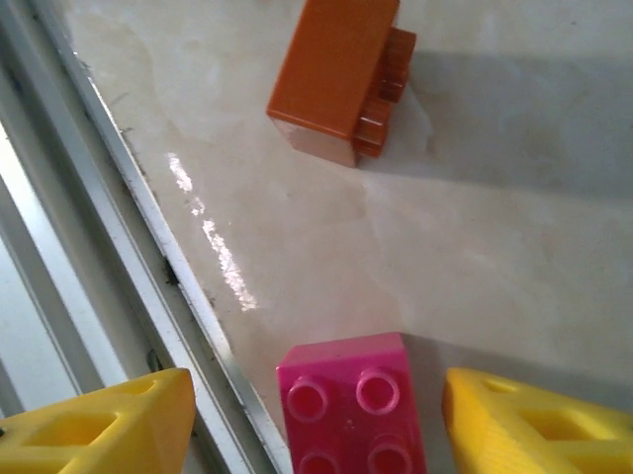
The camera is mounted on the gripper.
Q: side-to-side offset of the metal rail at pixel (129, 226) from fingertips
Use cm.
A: left by 6.4
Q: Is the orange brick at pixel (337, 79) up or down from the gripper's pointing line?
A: up
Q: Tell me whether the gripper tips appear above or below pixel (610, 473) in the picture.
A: above
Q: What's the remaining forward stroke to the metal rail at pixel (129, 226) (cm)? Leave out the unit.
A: 5.1
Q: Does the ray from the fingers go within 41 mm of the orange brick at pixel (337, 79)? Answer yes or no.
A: no
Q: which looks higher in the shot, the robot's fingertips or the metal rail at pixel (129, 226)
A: the metal rail at pixel (129, 226)
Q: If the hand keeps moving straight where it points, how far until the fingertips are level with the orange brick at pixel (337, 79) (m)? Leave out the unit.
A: 0.018
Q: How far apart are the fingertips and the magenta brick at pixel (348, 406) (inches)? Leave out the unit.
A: 0.3
